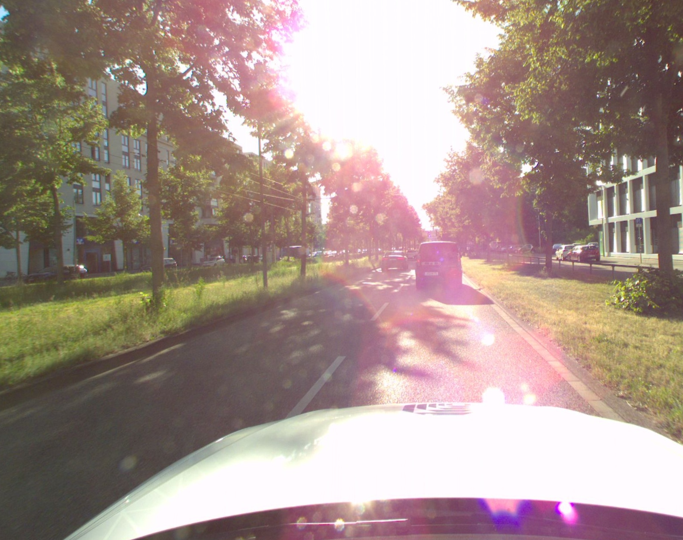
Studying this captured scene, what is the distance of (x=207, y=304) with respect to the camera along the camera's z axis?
35.0 ft

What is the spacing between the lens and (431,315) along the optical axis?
911 cm

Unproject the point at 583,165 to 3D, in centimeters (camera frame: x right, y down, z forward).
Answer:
(960, -406, 1475)

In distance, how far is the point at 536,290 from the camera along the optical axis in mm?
11961

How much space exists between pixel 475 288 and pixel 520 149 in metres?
5.55

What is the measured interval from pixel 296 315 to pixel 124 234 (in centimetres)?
3813

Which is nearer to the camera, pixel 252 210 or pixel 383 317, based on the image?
pixel 383 317

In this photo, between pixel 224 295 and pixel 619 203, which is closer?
pixel 224 295

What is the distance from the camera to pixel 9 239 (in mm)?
33924

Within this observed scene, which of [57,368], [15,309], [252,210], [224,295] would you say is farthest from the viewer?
[252,210]

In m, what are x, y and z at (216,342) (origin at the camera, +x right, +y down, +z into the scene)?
(-1.98, 1.19, 7.72)

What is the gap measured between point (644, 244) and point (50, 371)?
37632 mm

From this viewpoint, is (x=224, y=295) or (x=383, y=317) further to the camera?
(x=224, y=295)

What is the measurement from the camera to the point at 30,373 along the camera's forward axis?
5.71 metres

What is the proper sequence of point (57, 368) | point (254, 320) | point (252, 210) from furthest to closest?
point (252, 210) → point (254, 320) → point (57, 368)

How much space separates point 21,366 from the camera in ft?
18.9

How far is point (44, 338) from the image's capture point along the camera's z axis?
7271 millimetres

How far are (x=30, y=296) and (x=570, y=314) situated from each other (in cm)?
1888

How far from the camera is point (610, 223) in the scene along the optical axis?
3656cm

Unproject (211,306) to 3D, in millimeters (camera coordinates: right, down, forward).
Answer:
(-2588, 734, 9659)

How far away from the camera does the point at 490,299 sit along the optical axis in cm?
1155

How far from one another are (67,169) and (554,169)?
2118cm

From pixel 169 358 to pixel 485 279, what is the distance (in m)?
12.7
